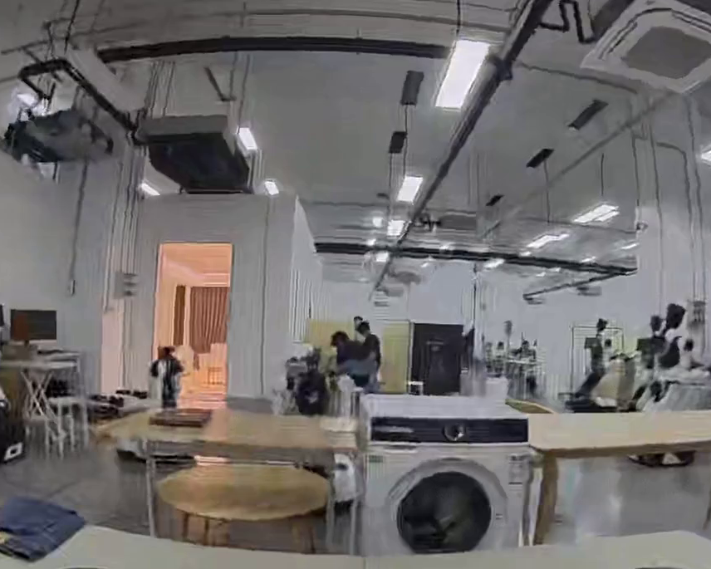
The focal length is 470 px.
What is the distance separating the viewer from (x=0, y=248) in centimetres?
447.2

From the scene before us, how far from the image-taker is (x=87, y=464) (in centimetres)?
324.6

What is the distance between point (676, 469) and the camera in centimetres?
355.2

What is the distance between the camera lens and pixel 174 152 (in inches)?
211.17

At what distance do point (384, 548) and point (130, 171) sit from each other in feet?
20.448

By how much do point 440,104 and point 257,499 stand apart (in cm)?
399.5

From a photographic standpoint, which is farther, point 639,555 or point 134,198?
point 134,198

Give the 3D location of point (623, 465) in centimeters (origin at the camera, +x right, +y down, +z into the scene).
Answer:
(262.6, 169.8, 389.6)

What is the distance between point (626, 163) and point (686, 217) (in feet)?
4.904

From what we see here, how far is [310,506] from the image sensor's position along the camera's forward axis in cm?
169.2

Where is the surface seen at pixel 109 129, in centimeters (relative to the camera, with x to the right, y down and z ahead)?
(-333.5, -220.5, 576.6)

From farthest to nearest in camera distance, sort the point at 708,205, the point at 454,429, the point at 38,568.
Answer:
the point at 708,205 > the point at 454,429 > the point at 38,568

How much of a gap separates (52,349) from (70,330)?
0.519 m

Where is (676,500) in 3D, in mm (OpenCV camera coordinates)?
(2407, 1533, 2734)

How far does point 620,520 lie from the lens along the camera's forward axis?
250.7 cm

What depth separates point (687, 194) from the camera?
591.8 cm

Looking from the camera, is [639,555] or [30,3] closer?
[639,555]

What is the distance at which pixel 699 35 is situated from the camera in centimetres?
244.1

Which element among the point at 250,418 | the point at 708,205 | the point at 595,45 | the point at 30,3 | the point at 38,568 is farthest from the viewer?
the point at 708,205

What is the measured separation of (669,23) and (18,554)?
13.348 feet

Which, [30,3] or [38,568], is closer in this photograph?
[38,568]

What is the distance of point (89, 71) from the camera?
11.920 ft

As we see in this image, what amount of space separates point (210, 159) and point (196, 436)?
4662 mm
